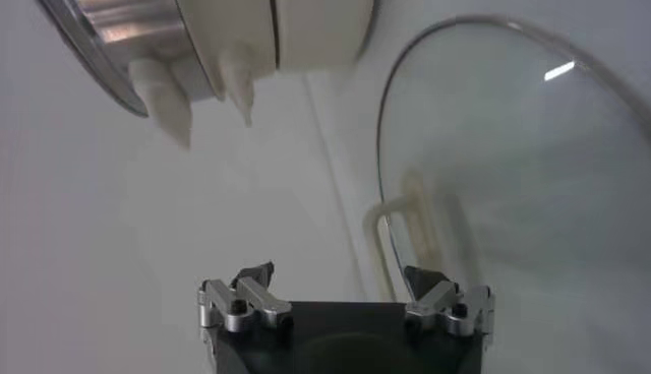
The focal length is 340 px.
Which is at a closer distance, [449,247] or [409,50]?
[409,50]

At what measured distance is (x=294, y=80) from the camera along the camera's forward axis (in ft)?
2.052

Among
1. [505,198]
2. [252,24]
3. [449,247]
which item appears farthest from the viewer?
[449,247]

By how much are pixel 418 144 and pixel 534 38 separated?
0.452ft

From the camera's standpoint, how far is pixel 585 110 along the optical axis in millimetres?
143

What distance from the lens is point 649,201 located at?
0.428ft

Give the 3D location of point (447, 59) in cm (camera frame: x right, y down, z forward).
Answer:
(8.0, -8.8, 22.0)

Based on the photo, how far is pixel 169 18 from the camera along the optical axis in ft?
0.680

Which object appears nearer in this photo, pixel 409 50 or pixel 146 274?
pixel 409 50

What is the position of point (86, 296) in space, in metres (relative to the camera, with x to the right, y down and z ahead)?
(-0.414, 0.180, 0.576)

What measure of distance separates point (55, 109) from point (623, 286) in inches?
29.83

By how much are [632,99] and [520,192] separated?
7.6 centimetres

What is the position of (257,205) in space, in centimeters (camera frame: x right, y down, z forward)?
(-12.4, 2.4, 61.3)

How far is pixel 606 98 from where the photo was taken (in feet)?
0.440

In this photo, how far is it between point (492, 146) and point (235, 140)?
0.493 meters

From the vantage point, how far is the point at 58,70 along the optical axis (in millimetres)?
574

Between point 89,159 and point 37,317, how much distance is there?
0.925ft

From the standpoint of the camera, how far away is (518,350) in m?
0.240

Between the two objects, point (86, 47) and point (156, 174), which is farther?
point (156, 174)

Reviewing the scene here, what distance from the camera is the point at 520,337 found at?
0.768 feet

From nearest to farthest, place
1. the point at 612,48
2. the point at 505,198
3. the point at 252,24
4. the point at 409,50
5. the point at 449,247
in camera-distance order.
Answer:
1. the point at 612,48
2. the point at 505,198
3. the point at 252,24
4. the point at 409,50
5. the point at 449,247

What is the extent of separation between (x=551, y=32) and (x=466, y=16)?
0.186 feet

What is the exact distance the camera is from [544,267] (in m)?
0.192
